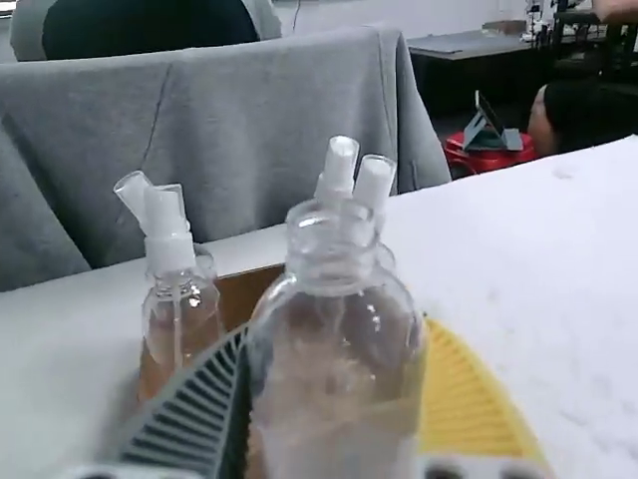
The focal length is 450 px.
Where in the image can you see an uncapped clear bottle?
(335, 329)

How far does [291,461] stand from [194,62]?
15.21 inches

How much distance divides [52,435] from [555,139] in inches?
63.36

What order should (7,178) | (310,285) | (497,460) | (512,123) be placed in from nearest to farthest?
(497,460) → (310,285) → (7,178) → (512,123)

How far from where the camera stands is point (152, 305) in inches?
9.75

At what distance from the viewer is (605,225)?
45.8 cm

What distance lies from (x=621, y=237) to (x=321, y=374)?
44.5cm

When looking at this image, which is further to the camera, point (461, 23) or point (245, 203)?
point (461, 23)

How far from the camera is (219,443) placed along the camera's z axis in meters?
0.083

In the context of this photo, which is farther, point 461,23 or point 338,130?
point 461,23

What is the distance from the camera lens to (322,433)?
98mm

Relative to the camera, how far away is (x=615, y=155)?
62.6 centimetres

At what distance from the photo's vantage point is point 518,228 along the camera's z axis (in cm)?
46.6

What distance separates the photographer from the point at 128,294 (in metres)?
0.420

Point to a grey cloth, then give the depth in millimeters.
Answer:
(249, 131), 458 millimeters

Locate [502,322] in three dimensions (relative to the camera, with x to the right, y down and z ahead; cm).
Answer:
(13.8, 6.2, 34.1)

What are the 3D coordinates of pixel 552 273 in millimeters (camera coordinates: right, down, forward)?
(202, 29, 392)

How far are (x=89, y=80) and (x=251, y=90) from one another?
143mm

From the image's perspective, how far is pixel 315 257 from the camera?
0.321 ft
